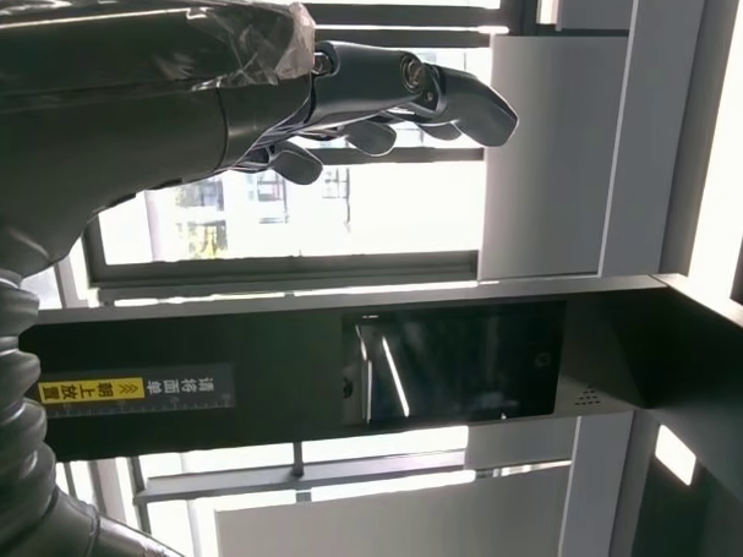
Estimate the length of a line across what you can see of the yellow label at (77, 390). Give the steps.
Real size ≈ 9.9 cm
Edges: (40, 393), (144, 387)
Apparent size = √((144 - 40)² + (393 - 387)²) = 104 px
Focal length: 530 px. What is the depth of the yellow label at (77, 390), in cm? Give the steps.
Depth = focal length × real size / apparent size = 530 × 9.9 / 104 = 50.5 cm
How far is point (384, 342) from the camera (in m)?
0.525
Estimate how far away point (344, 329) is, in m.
0.516
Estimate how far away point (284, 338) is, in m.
0.514
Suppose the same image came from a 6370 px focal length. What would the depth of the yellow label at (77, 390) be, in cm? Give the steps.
Depth = focal length × real size / apparent size = 6370 × 9.9 / 104 = 606.4 cm
